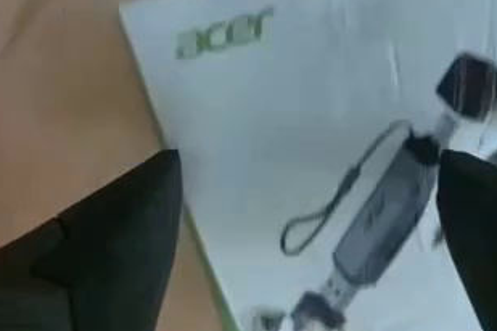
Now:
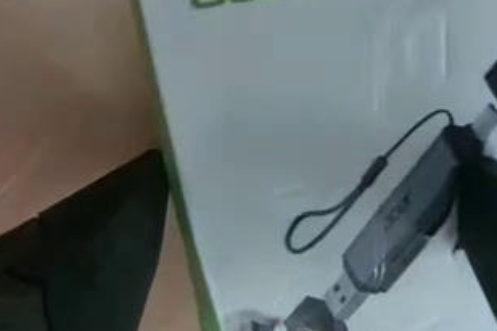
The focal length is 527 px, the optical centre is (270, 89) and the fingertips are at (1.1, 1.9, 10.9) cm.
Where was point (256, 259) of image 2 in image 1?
[259, 262]
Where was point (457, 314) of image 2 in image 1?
[439, 300]
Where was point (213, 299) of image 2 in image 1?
[226, 298]
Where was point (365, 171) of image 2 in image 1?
[342, 181]
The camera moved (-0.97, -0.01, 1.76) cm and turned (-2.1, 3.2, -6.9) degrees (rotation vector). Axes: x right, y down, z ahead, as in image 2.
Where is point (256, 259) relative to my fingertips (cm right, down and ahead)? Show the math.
Same point in image 1: (259, 262)
Lens distortion: small
With the camera's turn undone = (259, 262) rotated by (2.1, -3.2, 6.9) degrees = (210, 237)
Shift in x = 210 - 256 = -46 px
Pixels from centre = 210 - 270 = -60 px
Depth = (focal length * move right - pixels from centre * move ahead) / shift = (527 * (-0.97) - (-60) * 1.76) / (-46) = (-511.19 - (-105.6)) / (-46) = -405.59 / (-46) = 8.8 cm
Right of the camera = (x - centre x) * depth / focal length = (256 - 270) * 8.8 / 527 = -0.2 cm
Down from the camera = (y - centre y) * depth / focal length = (259 - 89) * 8.8 / 527 = 2.8 cm
From the fingertips = (right, down, depth) - fingertips = (-0.2, 2.8, 8.8) - (1.1, 1.9, 10.9) = (-1.3, 0.9, -2.1) cm
Is that point where the fingertips would close? yes
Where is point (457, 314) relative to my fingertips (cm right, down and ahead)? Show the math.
Same point in image 1: (439, 300)
Lens distortion: small
With the camera's turn undone = (439, 300) rotated by (2.1, -3.2, 6.9) degrees = (381, 291)
Shift in x = 381 - 457 = -76 px
Pixels from centre = 381 - 270 = 111 px
Depth = (focal length * move right - pixels from centre * move ahead) / shift = (527 * (-0.97) - 111 * 1.76) / (-76) = (-511.19 - 195.36) / (-76) = -706.55 / (-76) = 9.3 cm
Right of the camera = (x - centre x) * depth / focal length = (457 - 270) * 9.3 / 527 = 3.3 cm
Down from the camera = (y - centre y) * depth / focal length = (314 - 89) * 9.3 / 527 = 4.0 cm
From the fingertips = (right, down, depth) - fingertips = (3.3, 4.0, 9.3) - (1.1, 1.9, 10.9) = (2.2, 2.1, -1.6) cm
Is that point where the fingertips would close? maybe
